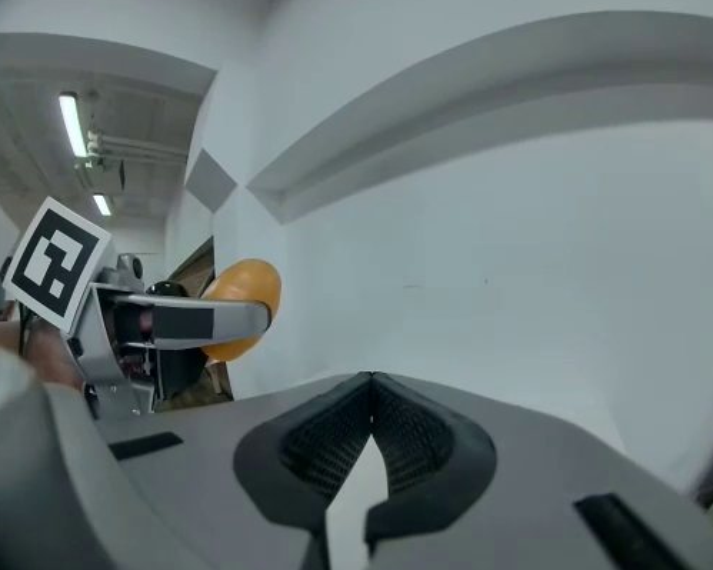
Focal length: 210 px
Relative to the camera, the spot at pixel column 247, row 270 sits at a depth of 16.6 cm.
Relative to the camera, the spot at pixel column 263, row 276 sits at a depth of 16.9 cm.
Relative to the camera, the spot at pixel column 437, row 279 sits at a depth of 48.3 cm.
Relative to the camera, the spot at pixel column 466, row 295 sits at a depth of 44.2 cm.
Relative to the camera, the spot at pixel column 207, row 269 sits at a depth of 190.1 cm.
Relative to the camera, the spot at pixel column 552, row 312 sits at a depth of 32.8 cm.
